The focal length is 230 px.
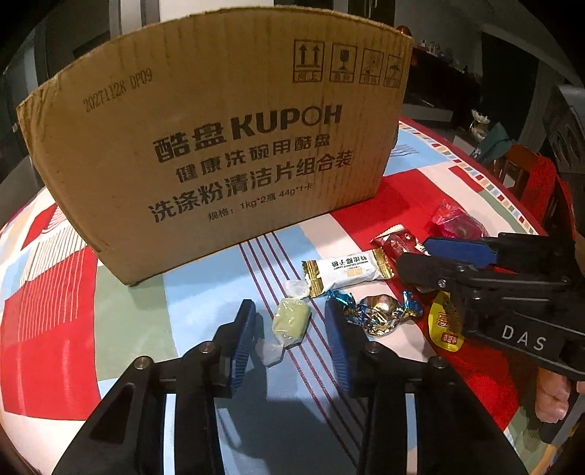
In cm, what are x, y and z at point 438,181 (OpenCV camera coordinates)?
(18.8, -8.4, 22.9)

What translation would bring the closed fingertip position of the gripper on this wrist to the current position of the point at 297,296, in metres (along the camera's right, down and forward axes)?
(0.005, -0.006, 0.005)

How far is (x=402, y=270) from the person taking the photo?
0.418 feet

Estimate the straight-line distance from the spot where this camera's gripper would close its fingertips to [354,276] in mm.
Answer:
45

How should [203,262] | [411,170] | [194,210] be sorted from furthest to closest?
1. [411,170]
2. [203,262]
3. [194,210]

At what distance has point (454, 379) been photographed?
52 millimetres

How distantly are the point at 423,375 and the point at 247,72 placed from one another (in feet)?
0.463

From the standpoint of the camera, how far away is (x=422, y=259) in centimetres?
11.3

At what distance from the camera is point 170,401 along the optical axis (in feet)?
0.304

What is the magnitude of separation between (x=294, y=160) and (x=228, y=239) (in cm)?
7.0

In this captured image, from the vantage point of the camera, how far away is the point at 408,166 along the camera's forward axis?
0.246 metres

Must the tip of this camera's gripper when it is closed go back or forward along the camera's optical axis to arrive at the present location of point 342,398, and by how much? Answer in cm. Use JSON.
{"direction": "back", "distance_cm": 3.2}

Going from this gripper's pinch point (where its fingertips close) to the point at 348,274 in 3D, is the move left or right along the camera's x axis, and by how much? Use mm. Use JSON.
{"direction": "right", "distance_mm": 38}

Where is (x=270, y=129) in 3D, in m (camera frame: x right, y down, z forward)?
(-0.010, -0.061, 0.103)

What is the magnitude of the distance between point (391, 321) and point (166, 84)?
0.162m

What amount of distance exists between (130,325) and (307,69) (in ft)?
0.611

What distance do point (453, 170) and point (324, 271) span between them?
0.279m

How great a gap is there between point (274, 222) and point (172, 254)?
7.6 centimetres

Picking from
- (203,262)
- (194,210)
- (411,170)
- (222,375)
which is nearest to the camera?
(222,375)

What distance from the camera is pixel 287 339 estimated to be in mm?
116

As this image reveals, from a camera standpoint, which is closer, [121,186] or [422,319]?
[121,186]

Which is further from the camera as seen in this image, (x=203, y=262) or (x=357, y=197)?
(x=357, y=197)

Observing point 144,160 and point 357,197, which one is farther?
point 357,197

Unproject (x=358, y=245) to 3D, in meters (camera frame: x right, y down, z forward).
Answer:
(0.051, -0.002, 0.164)

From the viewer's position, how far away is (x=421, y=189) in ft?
0.703

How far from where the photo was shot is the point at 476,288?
70mm

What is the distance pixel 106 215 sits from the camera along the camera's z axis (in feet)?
0.295
